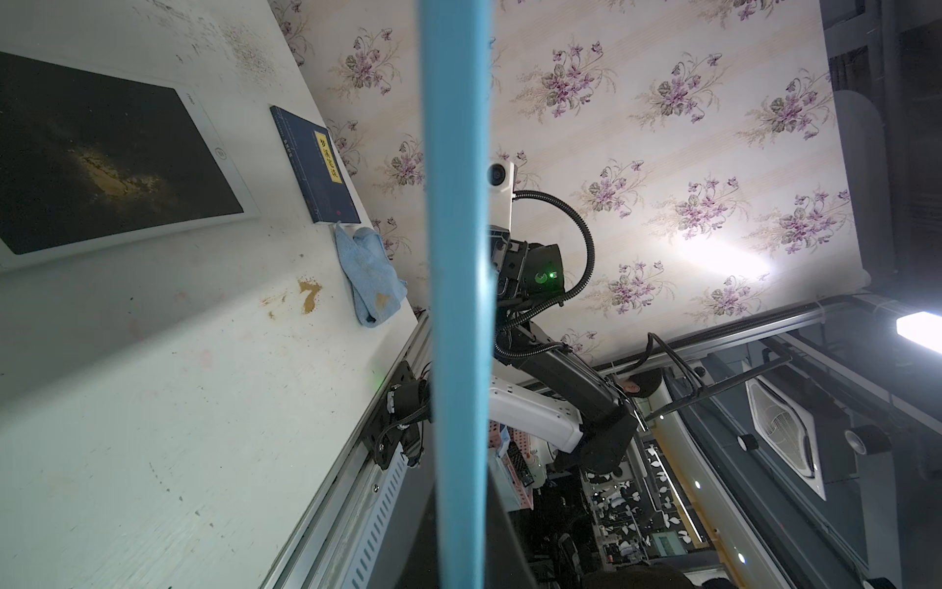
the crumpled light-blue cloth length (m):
0.17
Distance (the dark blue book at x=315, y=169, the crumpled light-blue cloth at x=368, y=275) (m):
0.20
